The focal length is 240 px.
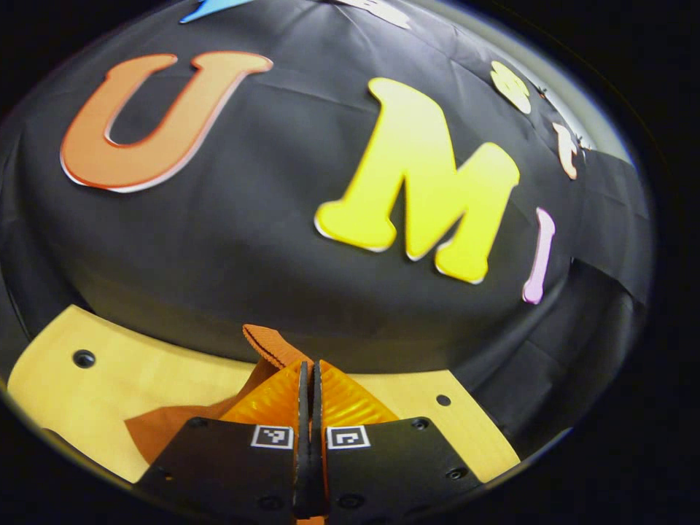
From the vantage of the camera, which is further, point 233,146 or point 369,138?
point 369,138

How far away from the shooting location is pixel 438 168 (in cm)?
31.5

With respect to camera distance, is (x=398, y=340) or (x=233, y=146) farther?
(x=398, y=340)

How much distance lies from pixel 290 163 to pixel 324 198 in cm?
6.6

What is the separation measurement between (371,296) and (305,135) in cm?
27.7

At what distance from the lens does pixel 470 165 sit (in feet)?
1.08

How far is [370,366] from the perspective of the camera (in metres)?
0.48

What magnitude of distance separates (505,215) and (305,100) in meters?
0.43

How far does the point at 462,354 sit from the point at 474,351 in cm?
5.5

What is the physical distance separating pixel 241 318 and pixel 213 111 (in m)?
0.34

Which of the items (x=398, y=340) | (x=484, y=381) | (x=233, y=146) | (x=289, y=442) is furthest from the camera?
(x=484, y=381)

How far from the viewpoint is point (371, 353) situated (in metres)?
0.45

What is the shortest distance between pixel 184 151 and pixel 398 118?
11.56 inches

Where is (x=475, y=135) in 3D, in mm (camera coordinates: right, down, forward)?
(240, -259, 318)

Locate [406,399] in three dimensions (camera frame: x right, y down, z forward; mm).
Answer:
(152, 373, 463)

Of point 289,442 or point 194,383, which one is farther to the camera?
point 194,383

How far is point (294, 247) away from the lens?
11.50 inches

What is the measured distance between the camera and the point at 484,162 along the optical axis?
13.30 inches

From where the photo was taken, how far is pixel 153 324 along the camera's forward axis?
297mm

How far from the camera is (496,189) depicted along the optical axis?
0.37 m

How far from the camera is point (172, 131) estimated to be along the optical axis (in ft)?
0.61

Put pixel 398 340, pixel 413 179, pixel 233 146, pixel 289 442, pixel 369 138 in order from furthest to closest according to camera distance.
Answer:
pixel 398 340 > pixel 413 179 > pixel 369 138 > pixel 233 146 > pixel 289 442

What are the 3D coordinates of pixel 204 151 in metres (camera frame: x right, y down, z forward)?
(-0.172, -0.160, 0.215)
